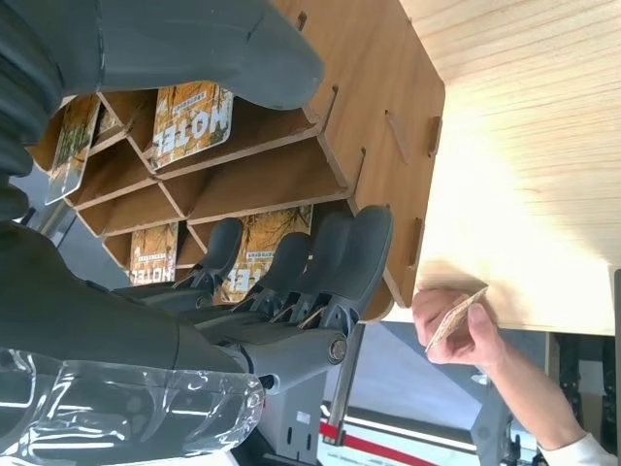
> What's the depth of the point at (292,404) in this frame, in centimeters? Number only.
135
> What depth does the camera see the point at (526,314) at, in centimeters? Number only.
47
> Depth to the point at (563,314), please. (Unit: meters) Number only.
0.44
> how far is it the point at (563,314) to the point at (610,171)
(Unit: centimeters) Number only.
24
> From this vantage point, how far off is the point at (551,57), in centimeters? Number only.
21
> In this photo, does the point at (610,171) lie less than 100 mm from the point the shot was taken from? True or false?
False
